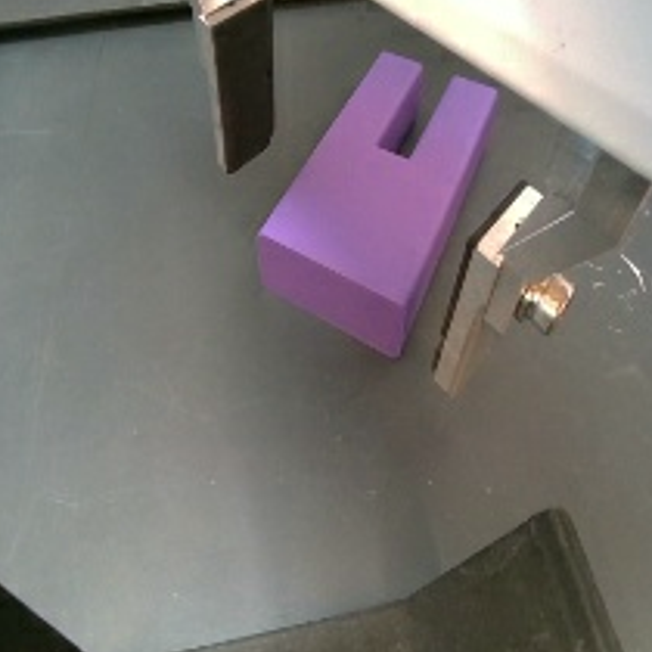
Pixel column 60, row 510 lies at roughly thirteen centimetres from the camera.
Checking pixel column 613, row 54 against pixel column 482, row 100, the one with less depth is pixel column 613, row 54.
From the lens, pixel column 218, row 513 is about thirteen centimetres away.
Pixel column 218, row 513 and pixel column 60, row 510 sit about four centimetres from each other.
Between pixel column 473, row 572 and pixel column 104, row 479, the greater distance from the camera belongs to pixel column 104, row 479.
